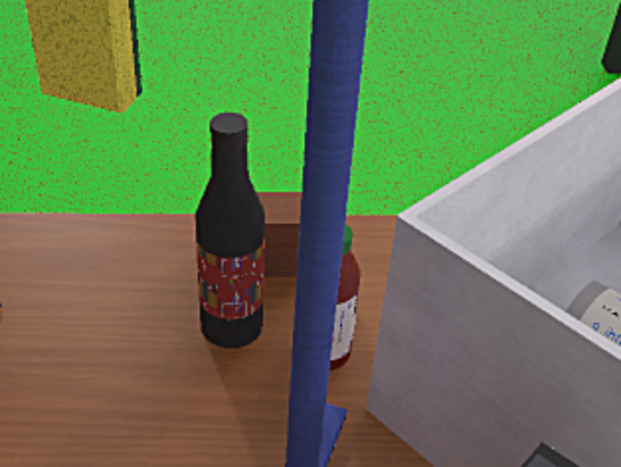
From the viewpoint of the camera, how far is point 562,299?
33.78 inches

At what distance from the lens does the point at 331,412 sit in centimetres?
72.3

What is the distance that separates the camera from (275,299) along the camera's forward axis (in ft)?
2.753

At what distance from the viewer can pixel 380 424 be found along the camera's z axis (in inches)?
28.79

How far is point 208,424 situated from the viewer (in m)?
0.719

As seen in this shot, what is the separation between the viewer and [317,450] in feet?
2.076

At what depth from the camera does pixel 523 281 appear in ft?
2.728
